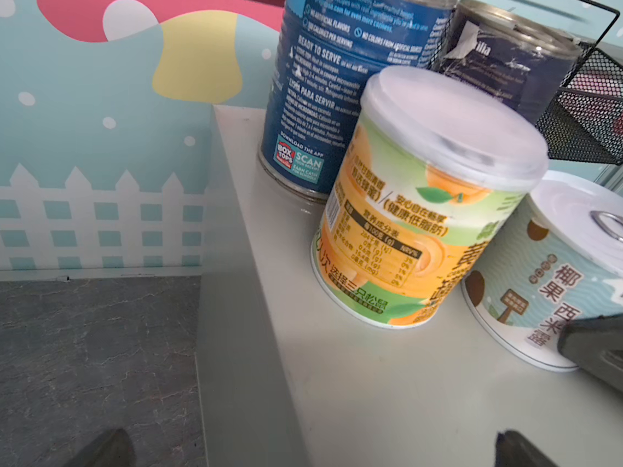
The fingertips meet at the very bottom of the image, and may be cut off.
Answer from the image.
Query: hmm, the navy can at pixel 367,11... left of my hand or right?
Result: I'd say right.
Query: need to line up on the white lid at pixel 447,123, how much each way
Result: Jog 4.9 centimetres to the right and 6.5 centimetres up.
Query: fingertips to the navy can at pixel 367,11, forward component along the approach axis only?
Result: Roughly 12.5 centimetres ahead of the tips.
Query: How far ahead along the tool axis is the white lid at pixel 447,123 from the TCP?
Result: About 7.0 centimetres along the axis.
